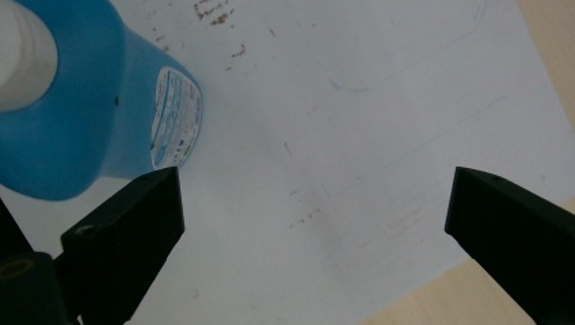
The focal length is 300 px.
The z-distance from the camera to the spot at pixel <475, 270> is 11 in.
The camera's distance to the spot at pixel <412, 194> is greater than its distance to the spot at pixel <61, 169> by 7 in.
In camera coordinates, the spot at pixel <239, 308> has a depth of 11 in.
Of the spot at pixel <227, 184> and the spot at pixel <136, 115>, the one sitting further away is the spot at pixel <227, 184>.
